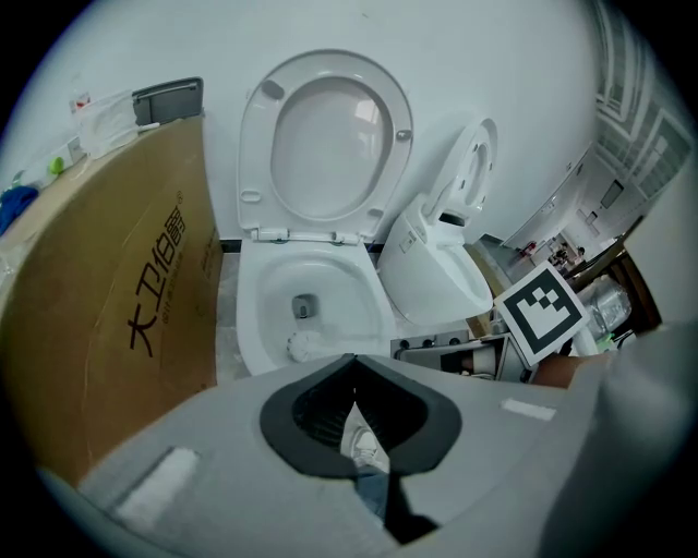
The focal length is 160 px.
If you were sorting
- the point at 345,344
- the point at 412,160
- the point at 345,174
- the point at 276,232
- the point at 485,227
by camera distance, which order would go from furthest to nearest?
1. the point at 485,227
2. the point at 412,160
3. the point at 345,344
4. the point at 276,232
5. the point at 345,174

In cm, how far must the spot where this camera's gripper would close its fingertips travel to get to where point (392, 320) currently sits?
30.2

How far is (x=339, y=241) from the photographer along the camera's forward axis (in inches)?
17.76

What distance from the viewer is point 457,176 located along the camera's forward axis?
509mm

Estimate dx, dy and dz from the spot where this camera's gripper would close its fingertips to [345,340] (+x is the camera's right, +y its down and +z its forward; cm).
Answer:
(-2.5, 13.1, 34.4)

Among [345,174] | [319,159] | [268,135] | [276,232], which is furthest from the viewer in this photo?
[276,232]

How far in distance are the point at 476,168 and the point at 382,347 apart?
94.6cm

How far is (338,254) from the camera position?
1.521ft

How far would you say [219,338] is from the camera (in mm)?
518

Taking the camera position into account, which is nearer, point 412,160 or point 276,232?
point 276,232

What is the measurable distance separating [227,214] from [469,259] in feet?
4.056

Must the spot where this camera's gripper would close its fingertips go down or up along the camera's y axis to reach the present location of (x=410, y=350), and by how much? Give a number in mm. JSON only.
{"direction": "down", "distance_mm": 34}

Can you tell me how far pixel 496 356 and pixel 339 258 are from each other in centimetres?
41.4

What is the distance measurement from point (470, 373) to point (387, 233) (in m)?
0.948

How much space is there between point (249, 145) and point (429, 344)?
1.333ft

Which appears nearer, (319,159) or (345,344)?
(319,159)

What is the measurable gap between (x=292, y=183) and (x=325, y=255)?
210mm

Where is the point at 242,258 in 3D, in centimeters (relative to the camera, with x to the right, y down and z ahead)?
(-25.2, -4.1, 34.0)

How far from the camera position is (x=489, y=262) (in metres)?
1.426

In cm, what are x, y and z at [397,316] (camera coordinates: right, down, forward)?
(26.3, 22.9, 90.1)

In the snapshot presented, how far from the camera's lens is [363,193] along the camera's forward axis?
0.373m

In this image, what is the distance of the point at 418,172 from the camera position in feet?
2.251

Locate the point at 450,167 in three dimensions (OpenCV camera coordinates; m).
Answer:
(0.391, -0.430, 0.517)

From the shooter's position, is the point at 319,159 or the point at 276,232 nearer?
the point at 319,159

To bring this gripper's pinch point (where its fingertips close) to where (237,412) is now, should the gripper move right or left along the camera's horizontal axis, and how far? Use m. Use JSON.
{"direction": "left", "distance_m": 0.052}

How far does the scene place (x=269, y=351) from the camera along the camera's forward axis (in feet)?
0.927

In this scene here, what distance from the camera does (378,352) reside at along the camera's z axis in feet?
1.111
